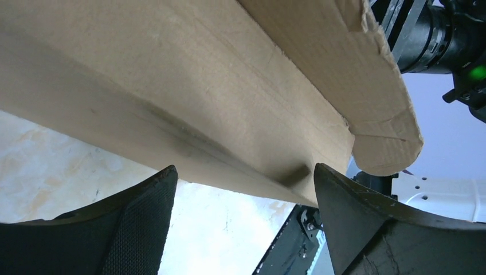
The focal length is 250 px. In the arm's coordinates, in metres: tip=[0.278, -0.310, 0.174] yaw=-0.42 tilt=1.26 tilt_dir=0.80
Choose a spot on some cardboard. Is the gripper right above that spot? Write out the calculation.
Cardboard: pixel (161, 78)
Going straight down, the gripper lands at: (247, 169)
Error right in the picture ≈ -0.071 m
Error up in the picture ≈ 0.025 m
Picture right, in the arm's axes = (cos(yaw), sin(yaw)) = (cos(-0.42), sin(-0.42)) = (0.913, -0.408)
Picture up, in the arm's axes = (-sin(yaw), cos(yaw)) = (0.408, 0.913)
Move = error right * picture right + error up * picture up = -0.071 * (0.913, -0.408) + 0.025 * (0.408, 0.913) = (-0.055, 0.052) m
Goal = tip + move = (0.278, -0.310) + (-0.055, 0.052) = (0.223, -0.258) m
Distance to move = sqrt((-0.055)^2 + 0.052^2) = 0.076 m
Lined up (within 0.02 m)? 0.076 >= 0.02, so no
